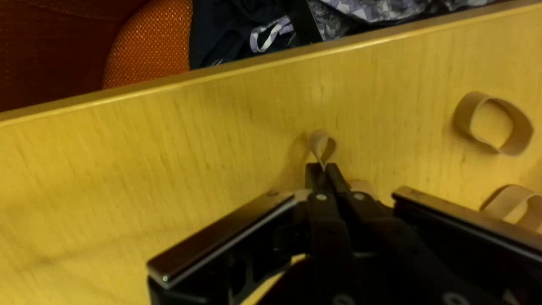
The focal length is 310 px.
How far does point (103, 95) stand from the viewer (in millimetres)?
167

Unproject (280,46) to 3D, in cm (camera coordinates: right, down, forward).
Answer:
(1.2, -13.3, 38.8)

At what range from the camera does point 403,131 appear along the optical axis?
0.185 metres

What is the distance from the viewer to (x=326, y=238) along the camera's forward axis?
0.093 metres

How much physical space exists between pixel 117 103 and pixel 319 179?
0.110 metres

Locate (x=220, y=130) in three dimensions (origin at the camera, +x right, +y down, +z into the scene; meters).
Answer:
(-0.028, -0.012, 0.172)

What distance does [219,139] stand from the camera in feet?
0.572

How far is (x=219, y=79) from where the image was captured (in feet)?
0.527

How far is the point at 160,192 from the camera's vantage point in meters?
0.185

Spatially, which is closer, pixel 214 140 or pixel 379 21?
pixel 214 140

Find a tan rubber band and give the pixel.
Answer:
(318,137)

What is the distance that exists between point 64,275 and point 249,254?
6.52 inches

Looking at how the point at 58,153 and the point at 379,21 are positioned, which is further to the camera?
the point at 379,21

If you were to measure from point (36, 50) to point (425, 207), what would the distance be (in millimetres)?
359

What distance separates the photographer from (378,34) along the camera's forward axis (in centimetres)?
16.8

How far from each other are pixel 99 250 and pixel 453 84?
0.773 ft

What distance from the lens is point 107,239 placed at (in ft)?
0.639

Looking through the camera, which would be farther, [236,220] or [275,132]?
[275,132]
